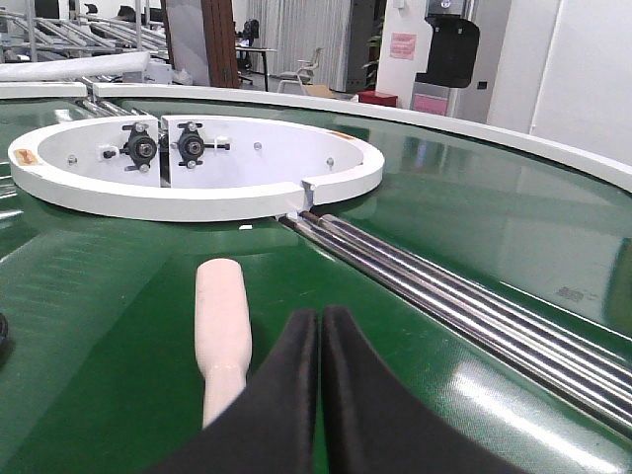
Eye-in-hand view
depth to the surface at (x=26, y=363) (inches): 15
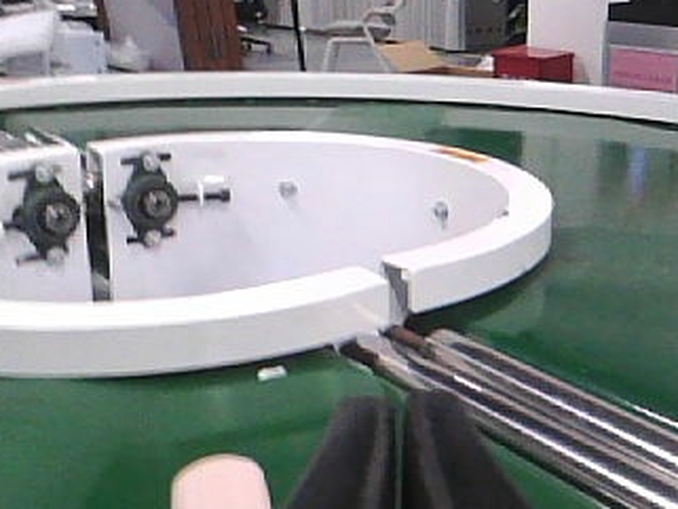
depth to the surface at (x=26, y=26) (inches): 79
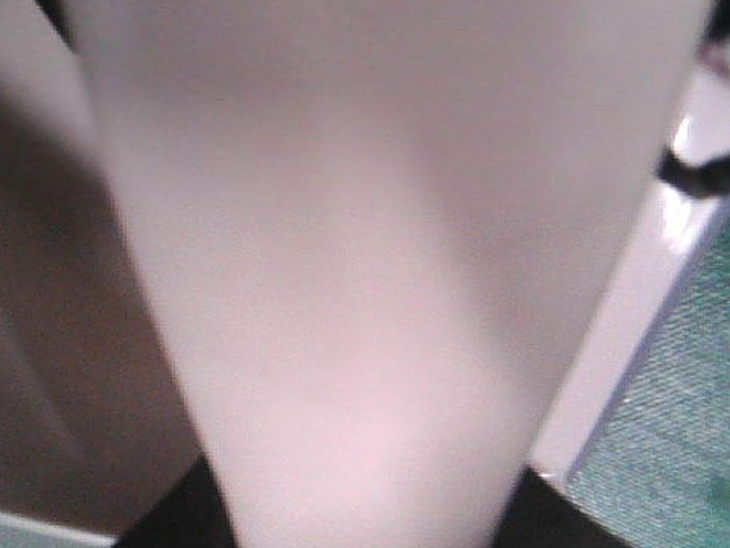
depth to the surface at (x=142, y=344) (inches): 7
